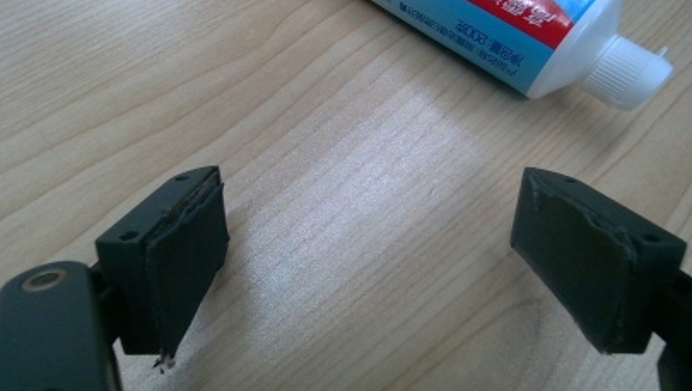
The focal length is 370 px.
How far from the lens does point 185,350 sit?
0.309 feet

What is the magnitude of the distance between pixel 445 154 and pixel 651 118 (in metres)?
0.078

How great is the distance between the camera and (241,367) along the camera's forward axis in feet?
0.307

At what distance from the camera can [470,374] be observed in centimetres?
9.5

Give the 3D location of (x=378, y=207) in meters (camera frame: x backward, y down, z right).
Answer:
(-0.112, 0.004, 0.010)

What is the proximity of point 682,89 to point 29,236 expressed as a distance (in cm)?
22.1

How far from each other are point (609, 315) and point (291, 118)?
98 mm

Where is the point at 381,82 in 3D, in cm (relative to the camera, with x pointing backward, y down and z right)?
(-13.0, -4.0, 1.3)

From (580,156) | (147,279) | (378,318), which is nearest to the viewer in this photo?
(147,279)

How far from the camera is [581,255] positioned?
0.074 m

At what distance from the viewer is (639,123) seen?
12.8 centimetres

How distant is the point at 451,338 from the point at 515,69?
0.083 m

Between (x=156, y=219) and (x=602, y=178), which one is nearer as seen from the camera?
(x=156, y=219)

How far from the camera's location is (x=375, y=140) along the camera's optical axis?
0.121 metres

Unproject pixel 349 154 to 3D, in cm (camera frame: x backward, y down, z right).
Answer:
(-11.8, -1.3, 0.1)

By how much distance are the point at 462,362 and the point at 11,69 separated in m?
0.170

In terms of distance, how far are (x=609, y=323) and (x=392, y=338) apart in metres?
0.049

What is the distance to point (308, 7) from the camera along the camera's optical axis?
0.467 feet

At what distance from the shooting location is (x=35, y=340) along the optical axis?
0.050m

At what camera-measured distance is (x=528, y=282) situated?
10.5 centimetres

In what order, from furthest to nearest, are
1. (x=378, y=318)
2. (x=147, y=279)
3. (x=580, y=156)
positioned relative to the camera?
(x=580, y=156), (x=378, y=318), (x=147, y=279)

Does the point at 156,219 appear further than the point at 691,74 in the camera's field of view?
No

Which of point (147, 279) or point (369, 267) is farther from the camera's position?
point (369, 267)
